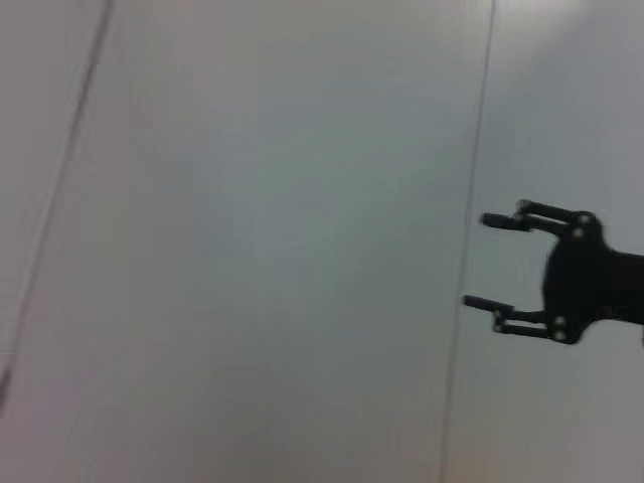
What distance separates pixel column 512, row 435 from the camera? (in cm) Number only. 66.3
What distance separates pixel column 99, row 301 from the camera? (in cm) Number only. 42.4
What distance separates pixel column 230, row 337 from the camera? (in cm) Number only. 47.7
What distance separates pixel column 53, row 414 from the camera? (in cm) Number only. 40.2
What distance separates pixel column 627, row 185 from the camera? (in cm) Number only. 87.2
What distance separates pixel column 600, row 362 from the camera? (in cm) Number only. 78.3
